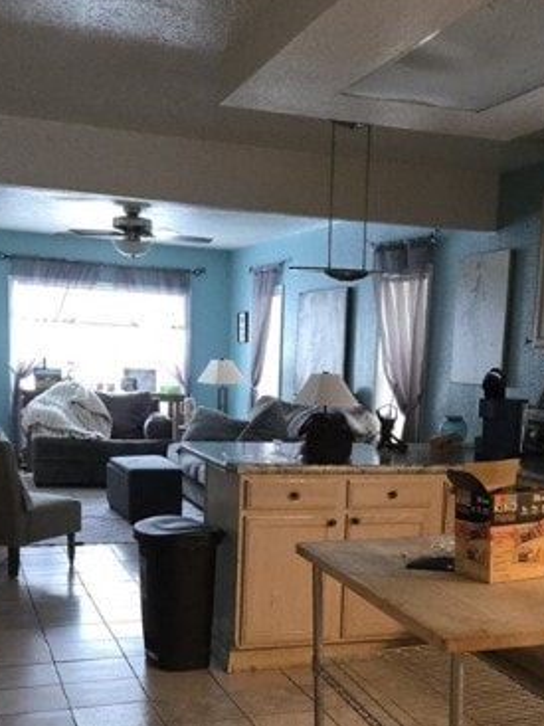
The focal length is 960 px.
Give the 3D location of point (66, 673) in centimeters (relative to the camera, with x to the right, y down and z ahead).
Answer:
(-86, 129, 391)

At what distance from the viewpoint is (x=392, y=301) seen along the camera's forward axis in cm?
708

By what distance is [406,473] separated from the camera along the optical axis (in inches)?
164

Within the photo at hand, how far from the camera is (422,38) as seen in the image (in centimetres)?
300

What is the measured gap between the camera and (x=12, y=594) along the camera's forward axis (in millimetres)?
5211

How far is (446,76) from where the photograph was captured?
345cm

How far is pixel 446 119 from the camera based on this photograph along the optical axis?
4.01 m

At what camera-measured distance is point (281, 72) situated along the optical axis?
3.43 meters

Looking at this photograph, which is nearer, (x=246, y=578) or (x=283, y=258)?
(x=246, y=578)

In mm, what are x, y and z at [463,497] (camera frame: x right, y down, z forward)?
(443, 310, 2174)

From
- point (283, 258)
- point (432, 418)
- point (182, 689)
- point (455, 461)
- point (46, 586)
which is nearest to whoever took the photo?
point (182, 689)

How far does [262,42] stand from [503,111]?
1.01m

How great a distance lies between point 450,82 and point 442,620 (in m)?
2.27

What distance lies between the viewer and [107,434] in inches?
383

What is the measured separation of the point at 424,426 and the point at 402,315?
0.87m

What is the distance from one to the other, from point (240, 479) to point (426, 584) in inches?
74.7

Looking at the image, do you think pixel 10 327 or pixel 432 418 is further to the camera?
pixel 10 327

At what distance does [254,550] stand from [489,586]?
6.36ft

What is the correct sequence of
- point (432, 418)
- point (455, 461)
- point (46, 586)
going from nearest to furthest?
1. point (455, 461)
2. point (46, 586)
3. point (432, 418)

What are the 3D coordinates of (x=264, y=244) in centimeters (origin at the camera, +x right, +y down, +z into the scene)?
(-6, -118, 1022)

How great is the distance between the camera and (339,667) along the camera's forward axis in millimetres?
3927

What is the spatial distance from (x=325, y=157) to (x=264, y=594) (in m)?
2.69

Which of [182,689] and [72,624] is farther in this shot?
[72,624]
